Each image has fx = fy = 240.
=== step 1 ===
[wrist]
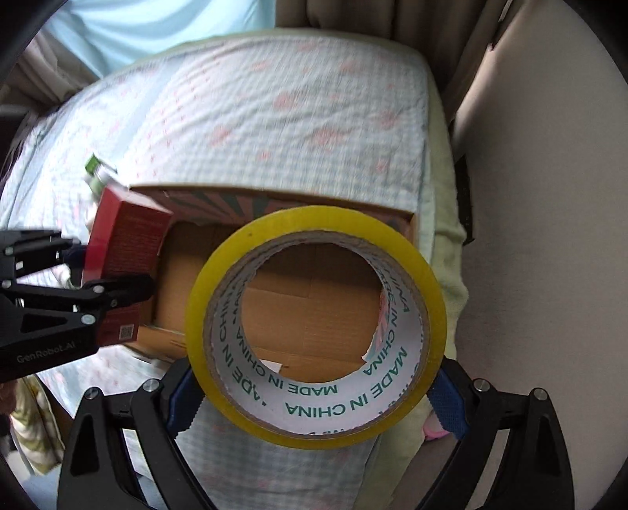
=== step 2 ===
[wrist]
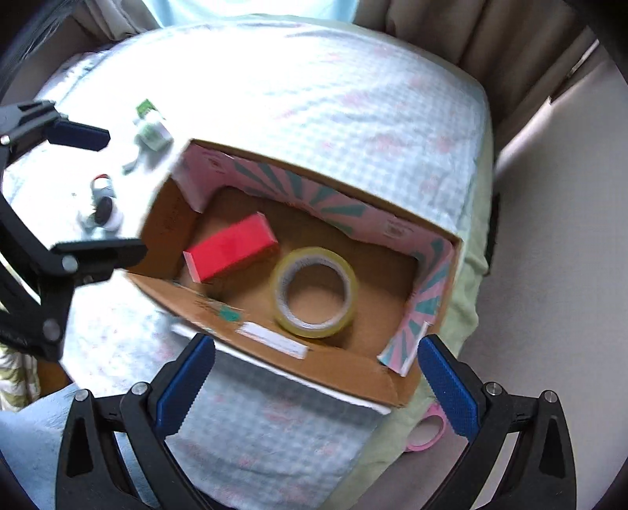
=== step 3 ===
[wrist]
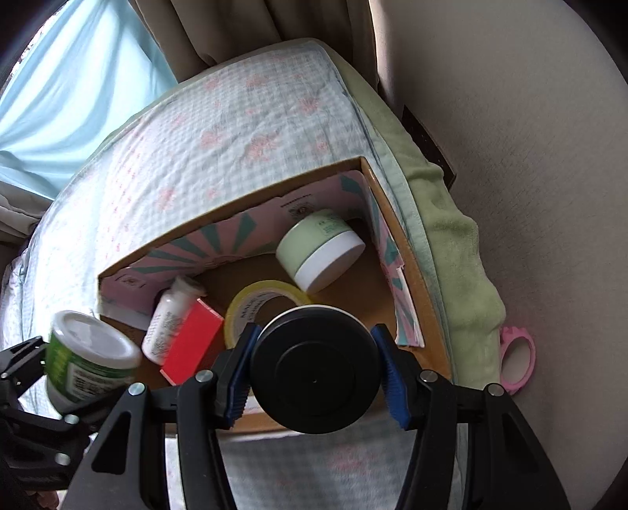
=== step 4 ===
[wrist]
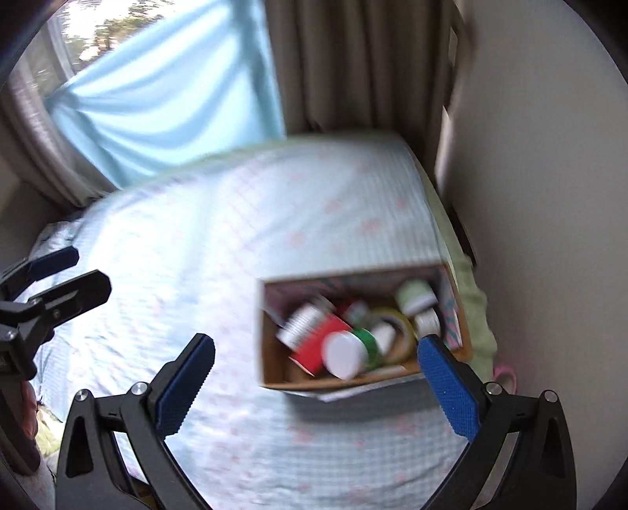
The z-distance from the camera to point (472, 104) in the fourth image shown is 45.5 centimetres.
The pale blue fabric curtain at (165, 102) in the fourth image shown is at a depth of 69.7 centimetres.
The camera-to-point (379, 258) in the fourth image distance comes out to 48.7 centimetres.
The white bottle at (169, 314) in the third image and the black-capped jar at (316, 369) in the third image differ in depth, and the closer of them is the black-capped jar.
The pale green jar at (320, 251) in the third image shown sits 18.4 centimetres from the camera.
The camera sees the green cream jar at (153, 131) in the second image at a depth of 28.4 centimetres.
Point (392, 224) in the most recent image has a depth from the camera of 52.0 centimetres.
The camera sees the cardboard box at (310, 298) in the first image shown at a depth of 27.9 centimetres.
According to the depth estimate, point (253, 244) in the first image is 7.1 centimetres from the camera.
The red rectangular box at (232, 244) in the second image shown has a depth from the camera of 26.5 centimetres.
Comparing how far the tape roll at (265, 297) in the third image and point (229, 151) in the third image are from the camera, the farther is point (229, 151) in the third image.
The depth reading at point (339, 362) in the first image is 25.0 centimetres.
